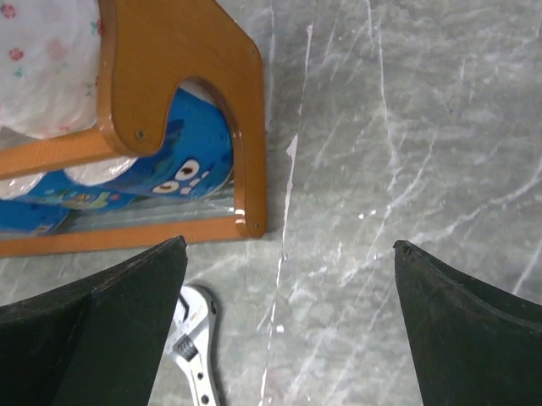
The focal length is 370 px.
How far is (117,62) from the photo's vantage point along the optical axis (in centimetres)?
20.5

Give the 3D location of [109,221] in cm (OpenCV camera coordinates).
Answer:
(-18.3, 2.1, 43.4)

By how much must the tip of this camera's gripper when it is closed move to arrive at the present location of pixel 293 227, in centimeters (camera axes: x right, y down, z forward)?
(1.4, 0.4, 18.3)

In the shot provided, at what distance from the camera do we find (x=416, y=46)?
303 millimetres

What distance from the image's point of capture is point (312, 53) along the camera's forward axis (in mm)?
348

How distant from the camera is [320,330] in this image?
30.8cm

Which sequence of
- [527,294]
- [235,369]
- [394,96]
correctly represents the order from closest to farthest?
1. [527,294]
2. [394,96]
3. [235,369]

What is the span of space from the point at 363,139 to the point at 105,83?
0.202m

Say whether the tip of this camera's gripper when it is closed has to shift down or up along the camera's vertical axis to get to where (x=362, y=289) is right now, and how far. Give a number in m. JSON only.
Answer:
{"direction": "down", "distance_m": 0.053}

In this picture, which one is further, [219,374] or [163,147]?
[219,374]

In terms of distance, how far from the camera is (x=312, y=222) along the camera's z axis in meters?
0.324

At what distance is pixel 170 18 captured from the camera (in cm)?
24.7

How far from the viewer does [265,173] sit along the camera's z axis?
0.350 metres

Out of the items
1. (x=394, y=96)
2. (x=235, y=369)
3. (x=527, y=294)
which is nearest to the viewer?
(x=527, y=294)

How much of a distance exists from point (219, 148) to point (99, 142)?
108mm

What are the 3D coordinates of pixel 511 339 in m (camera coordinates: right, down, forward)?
(0.043, 0.024, 0.061)

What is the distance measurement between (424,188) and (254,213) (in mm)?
144

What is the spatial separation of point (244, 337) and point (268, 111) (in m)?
0.215

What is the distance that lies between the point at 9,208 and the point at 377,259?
1.176 ft

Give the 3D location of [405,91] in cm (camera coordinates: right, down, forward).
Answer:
(11.4, -9.5, 30.3)

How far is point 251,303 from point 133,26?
0.238 m

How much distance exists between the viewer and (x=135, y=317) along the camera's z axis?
0.364 ft

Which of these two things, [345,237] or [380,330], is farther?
[345,237]

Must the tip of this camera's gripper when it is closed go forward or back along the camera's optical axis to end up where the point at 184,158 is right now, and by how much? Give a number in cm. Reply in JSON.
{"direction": "forward", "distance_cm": 13.8}

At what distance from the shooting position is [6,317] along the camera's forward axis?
0.075 meters

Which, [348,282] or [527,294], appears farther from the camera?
[348,282]

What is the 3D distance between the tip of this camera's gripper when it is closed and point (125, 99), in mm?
128
